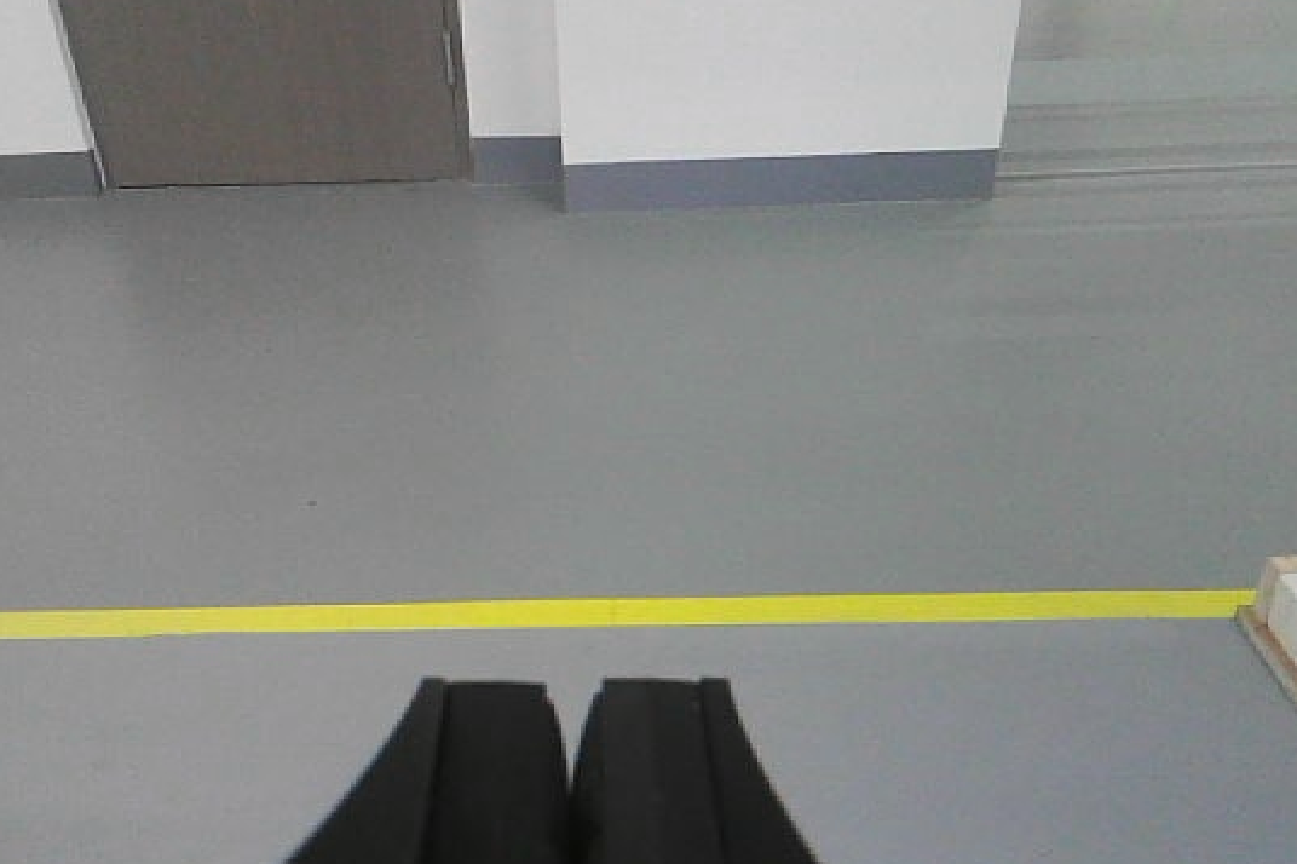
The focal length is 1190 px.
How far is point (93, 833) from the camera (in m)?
1.244
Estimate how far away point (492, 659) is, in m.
1.431
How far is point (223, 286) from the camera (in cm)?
244.2
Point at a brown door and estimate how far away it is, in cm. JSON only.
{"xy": [257, 52], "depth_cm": 278.7}
